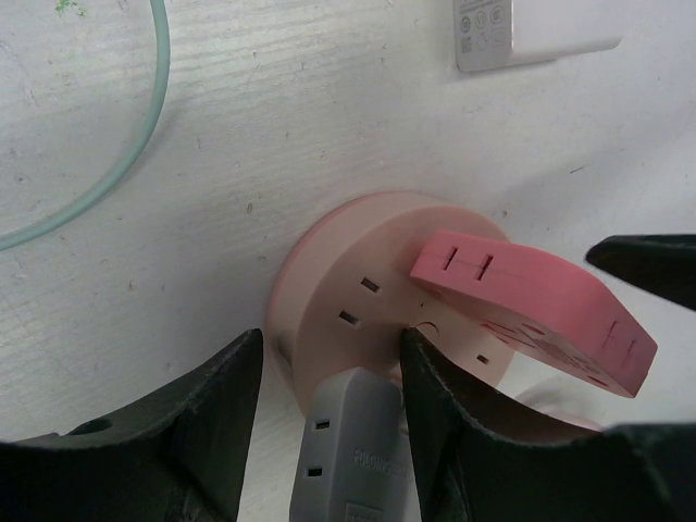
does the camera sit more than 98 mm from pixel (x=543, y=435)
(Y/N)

N.

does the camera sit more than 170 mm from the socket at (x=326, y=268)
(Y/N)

N.

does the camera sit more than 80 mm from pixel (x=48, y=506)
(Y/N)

N.

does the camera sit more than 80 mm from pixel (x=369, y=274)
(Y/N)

Y.

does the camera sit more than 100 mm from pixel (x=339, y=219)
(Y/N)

Y.

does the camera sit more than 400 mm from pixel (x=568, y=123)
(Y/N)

N.

